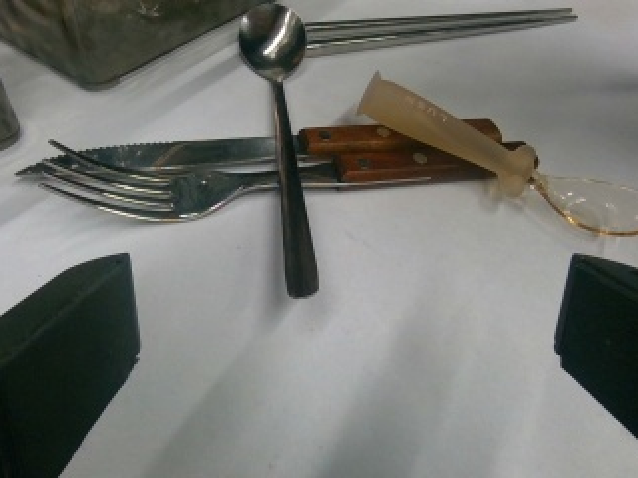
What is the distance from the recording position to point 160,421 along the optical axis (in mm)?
117

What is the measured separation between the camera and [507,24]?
1.007 feet

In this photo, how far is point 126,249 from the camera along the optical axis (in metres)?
0.147

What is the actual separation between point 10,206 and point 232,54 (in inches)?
5.25

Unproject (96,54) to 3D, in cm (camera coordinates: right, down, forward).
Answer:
(-9.6, -8.0, 18.4)

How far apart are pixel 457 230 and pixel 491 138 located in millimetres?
43

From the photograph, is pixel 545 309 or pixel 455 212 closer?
pixel 545 309

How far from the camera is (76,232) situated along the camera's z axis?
0.148m

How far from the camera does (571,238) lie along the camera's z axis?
0.186 metres

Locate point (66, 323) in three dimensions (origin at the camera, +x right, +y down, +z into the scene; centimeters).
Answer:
(-3.7, 1.3, 6.3)

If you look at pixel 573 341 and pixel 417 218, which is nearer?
pixel 573 341

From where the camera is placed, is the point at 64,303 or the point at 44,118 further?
the point at 44,118

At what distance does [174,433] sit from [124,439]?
13 mm

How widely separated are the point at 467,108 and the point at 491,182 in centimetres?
5.7

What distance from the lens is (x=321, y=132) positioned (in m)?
0.186

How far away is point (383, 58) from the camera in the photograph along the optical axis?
253 mm

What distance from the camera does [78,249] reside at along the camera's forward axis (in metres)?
0.144

